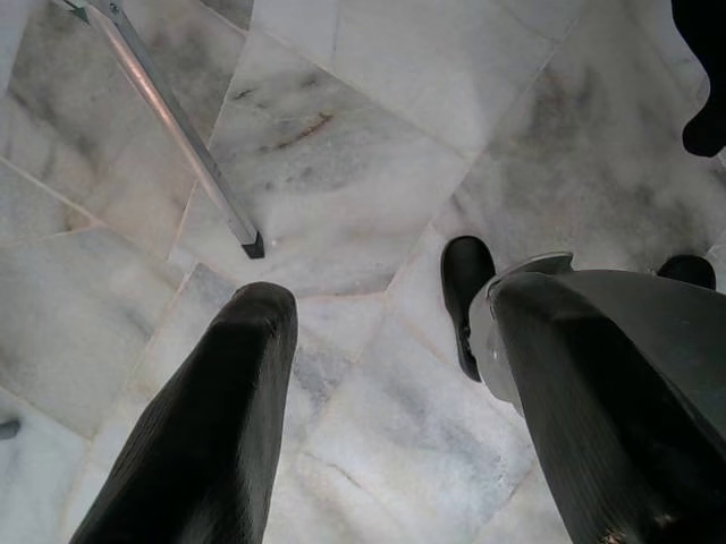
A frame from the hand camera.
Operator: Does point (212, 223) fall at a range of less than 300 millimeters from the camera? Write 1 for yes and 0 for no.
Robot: 0
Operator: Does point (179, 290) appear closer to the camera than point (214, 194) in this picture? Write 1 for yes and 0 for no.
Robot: 0
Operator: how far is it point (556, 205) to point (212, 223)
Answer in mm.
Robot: 473
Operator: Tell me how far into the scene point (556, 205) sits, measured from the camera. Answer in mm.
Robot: 611
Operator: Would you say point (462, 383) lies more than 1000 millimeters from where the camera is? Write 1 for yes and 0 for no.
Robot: 0
